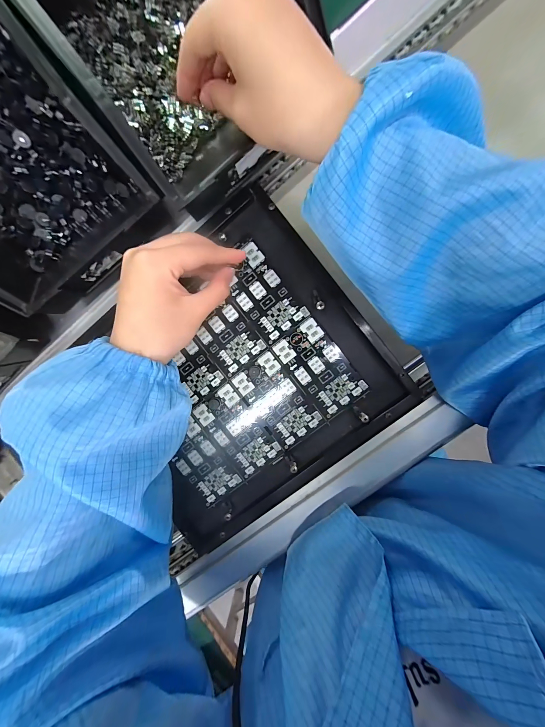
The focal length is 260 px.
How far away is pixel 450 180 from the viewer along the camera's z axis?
15.0 cm

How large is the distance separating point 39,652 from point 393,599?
0.233 m

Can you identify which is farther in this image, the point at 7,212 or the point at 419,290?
the point at 7,212

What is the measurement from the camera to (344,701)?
13.4 centimetres

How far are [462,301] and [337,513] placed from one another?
21.3 cm

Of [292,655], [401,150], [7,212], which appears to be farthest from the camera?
[7,212]

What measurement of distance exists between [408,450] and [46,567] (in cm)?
30.9

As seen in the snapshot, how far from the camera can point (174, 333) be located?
0.628 feet

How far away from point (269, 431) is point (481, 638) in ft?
0.653

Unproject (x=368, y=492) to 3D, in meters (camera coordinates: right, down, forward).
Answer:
(0.101, 0.136, 0.274)

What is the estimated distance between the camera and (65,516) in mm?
172

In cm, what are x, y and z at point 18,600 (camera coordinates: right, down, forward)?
(-16.2, 15.1, 16.7)

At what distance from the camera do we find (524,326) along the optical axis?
17.5 cm

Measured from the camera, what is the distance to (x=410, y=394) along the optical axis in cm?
25.9

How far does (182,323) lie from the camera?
19.3cm

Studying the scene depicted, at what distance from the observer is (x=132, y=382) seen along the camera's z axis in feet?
0.562

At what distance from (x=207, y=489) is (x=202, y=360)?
0.148m

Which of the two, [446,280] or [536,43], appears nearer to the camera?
[446,280]

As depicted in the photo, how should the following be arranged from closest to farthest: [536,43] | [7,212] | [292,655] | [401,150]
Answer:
[401,150]
[292,655]
[7,212]
[536,43]

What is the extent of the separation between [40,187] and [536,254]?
0.400 m

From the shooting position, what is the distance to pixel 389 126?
0.148m

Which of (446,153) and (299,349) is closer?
(446,153)

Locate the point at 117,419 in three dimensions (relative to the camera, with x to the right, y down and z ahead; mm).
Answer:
(-97, 35, 163)
